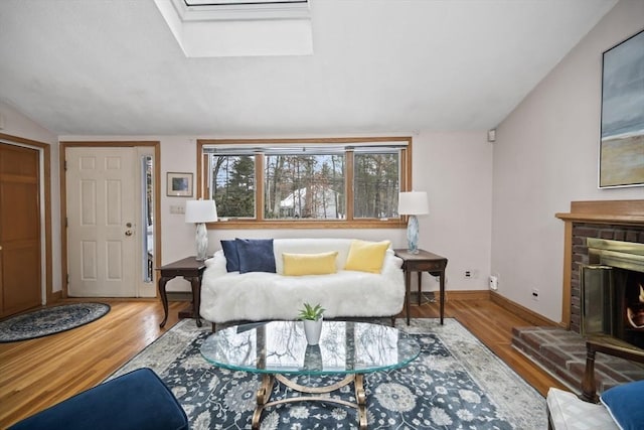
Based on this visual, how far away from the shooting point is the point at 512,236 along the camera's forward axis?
357cm

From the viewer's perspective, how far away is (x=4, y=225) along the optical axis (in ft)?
11.3

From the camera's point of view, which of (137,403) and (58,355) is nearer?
(137,403)

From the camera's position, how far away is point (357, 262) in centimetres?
340

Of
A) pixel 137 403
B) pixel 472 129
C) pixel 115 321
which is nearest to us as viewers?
pixel 137 403

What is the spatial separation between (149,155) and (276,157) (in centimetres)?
168

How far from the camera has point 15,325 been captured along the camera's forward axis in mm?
3154

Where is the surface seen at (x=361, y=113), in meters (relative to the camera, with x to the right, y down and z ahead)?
(0.47, -1.20, 3.62)

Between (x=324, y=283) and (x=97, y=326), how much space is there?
2397mm

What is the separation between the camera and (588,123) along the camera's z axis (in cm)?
258

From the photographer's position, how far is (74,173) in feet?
13.4

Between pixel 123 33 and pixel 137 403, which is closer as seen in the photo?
pixel 137 403

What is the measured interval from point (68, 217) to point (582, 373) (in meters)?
5.57

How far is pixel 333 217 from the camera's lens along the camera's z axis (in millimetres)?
4117

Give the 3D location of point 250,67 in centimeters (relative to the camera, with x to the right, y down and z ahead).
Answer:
(-70, -144, 299)

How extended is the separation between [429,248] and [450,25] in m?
2.51

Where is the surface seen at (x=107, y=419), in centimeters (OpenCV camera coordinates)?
(-67, 64, 96)

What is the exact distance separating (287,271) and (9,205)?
3294 millimetres

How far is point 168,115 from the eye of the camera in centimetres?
364

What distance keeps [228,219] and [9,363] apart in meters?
2.36

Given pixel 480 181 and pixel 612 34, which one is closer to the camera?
pixel 612 34

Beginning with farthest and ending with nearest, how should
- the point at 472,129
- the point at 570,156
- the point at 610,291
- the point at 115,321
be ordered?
the point at 472,129 > the point at 115,321 > the point at 570,156 > the point at 610,291

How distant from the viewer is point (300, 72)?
3.04 metres
